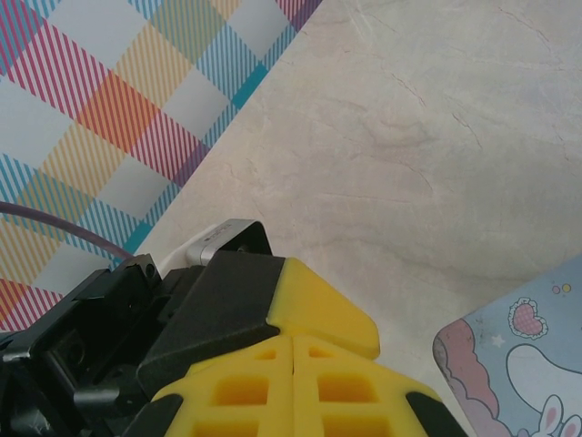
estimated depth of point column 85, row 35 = 46.6 centimeters
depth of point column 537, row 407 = 16.0 centimeters
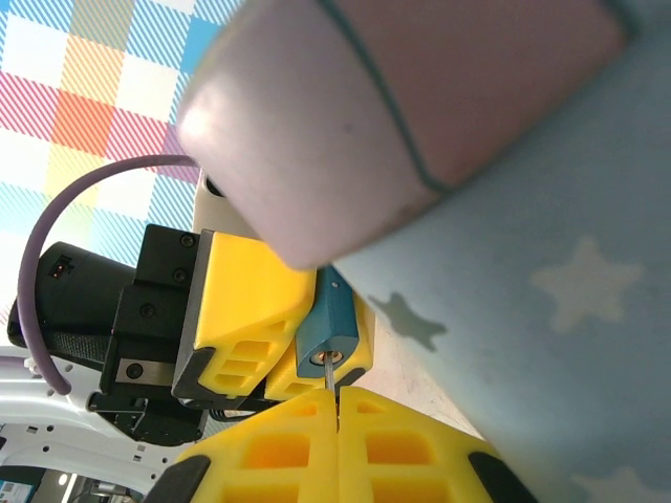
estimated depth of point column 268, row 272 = 11.0 centimeters
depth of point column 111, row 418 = 28.1 centimeters
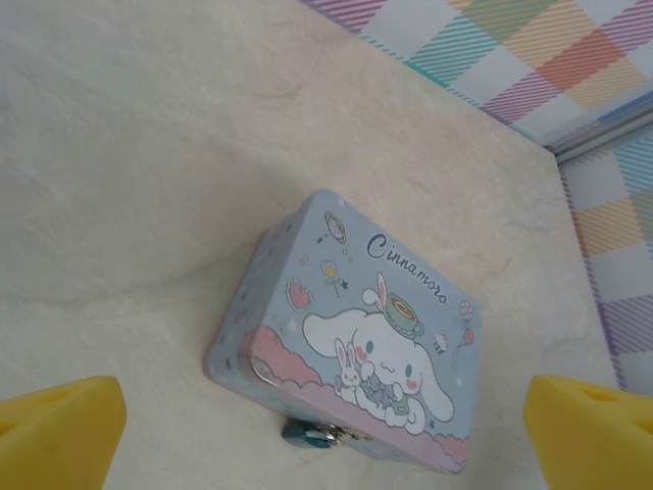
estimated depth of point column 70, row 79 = 26.3 centimeters
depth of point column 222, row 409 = 25.5 centimeters
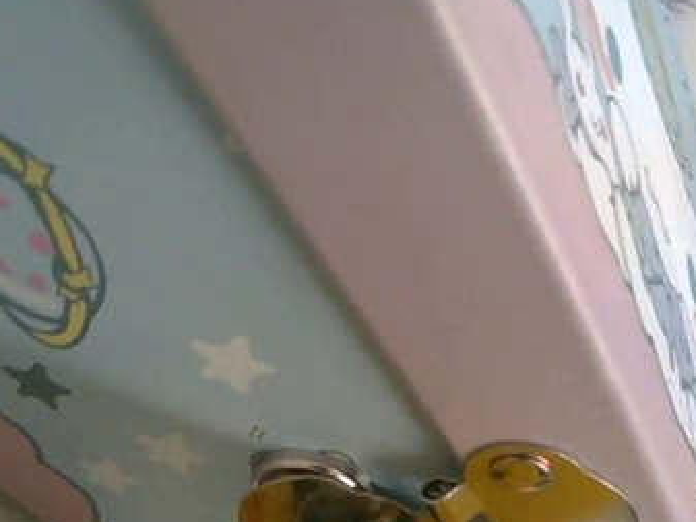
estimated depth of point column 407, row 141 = 5.7 centimeters
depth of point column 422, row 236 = 6.1 centimeters
